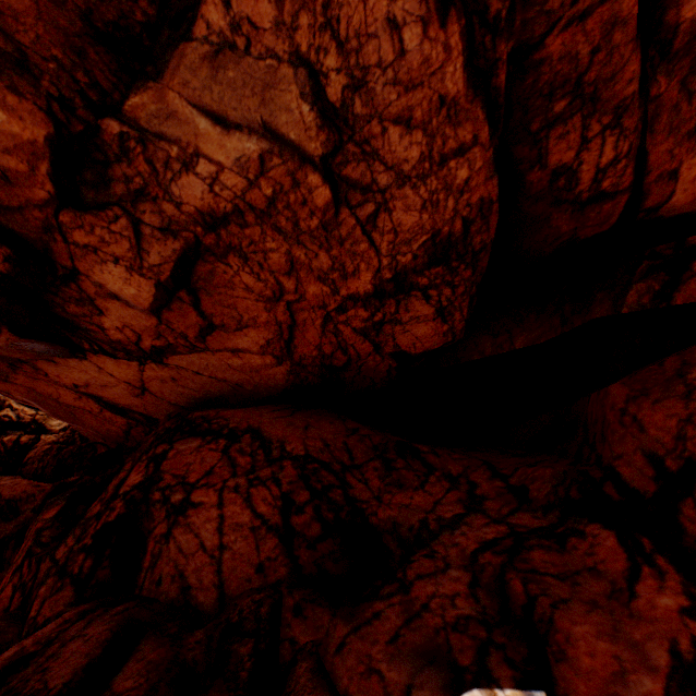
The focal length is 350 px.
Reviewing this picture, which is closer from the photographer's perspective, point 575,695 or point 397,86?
point 575,695

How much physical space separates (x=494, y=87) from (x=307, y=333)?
5131 millimetres

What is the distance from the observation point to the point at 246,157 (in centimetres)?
548

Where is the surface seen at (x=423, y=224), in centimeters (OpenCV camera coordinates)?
(126, -206, 580)

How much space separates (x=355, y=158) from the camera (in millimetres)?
5390

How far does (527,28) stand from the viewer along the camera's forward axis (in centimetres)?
464

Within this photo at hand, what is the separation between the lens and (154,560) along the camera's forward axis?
534 cm

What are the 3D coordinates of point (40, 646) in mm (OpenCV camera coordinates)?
(-3538, 3434, 4019)

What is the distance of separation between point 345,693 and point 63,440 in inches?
1456

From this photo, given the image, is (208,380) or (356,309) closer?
(356,309)

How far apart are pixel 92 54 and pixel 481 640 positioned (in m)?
9.32

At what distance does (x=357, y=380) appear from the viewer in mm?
8610

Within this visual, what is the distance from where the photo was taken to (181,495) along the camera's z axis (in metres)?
5.81

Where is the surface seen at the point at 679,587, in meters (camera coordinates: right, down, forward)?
(3.17, 2.29, 3.35)

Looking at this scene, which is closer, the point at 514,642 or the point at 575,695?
the point at 575,695

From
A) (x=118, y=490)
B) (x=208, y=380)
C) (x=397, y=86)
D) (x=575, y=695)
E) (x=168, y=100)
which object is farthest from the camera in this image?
(x=208, y=380)

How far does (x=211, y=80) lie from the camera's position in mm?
5193

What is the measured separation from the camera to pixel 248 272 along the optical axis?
21.2ft

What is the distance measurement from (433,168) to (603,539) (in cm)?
536

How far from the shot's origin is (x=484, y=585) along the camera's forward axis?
4.26 m

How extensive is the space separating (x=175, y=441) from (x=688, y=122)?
1040 cm

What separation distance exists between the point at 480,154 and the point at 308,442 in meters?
5.40

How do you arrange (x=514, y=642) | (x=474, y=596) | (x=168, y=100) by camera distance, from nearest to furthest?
1. (x=514, y=642)
2. (x=474, y=596)
3. (x=168, y=100)
